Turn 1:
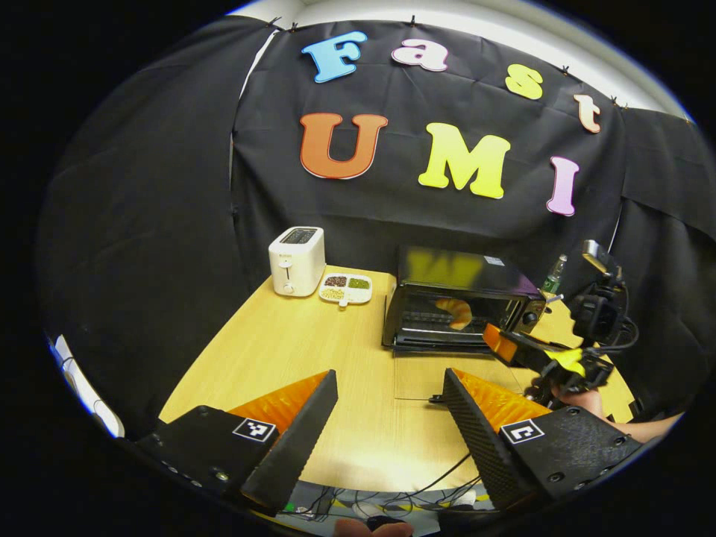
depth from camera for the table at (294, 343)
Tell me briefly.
Depth: 18.8 in.
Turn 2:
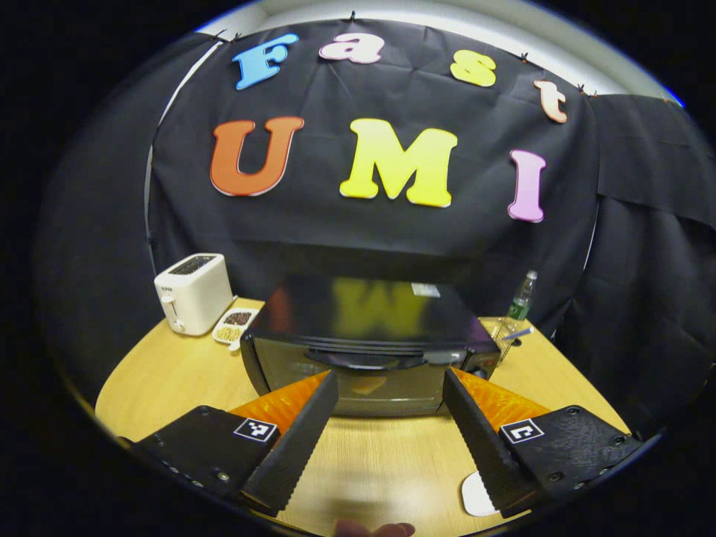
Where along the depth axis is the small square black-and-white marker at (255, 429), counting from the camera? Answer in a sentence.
The camera is 2.5 in from the small square black-and-white marker at (255, 429).
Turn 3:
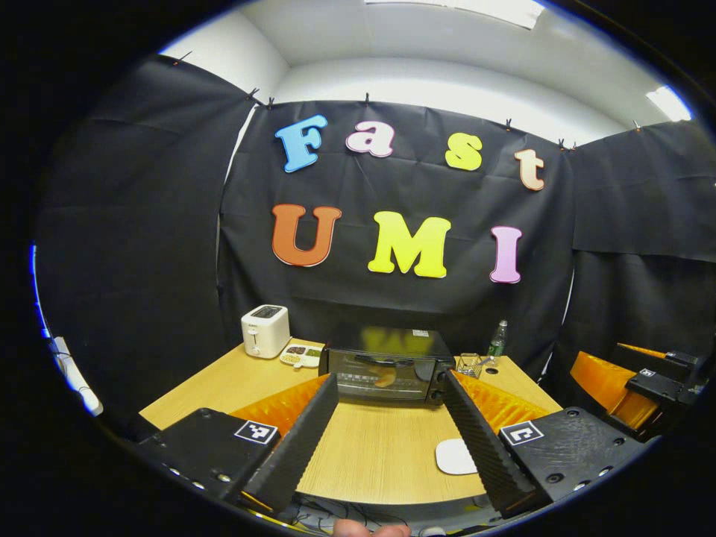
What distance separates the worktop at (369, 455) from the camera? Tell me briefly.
Looks like 13.1 in.
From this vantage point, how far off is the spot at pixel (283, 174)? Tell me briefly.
About 37.9 in.
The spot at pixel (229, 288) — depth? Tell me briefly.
About 38.5 in from the camera.
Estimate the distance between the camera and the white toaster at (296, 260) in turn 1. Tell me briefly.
About 22.8 in from the camera.
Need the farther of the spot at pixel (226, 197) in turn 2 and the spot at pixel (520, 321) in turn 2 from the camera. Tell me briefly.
the spot at pixel (226, 197) in turn 2
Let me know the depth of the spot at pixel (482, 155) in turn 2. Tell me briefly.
About 22.8 in.
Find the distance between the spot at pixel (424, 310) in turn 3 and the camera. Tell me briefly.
Estimated at 36.8 in.
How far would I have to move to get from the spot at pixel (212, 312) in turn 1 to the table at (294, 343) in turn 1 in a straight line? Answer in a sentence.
They're about 22.1 in apart.
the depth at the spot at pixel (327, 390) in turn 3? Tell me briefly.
Somewhere near 4.8 in.
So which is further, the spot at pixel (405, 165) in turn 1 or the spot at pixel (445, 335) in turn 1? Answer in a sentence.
The spot at pixel (405, 165) in turn 1 lies farther out.
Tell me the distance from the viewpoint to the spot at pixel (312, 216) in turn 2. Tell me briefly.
Looks like 25.4 in.
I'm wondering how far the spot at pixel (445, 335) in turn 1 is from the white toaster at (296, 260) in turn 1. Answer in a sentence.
I'd say 15.8 in.
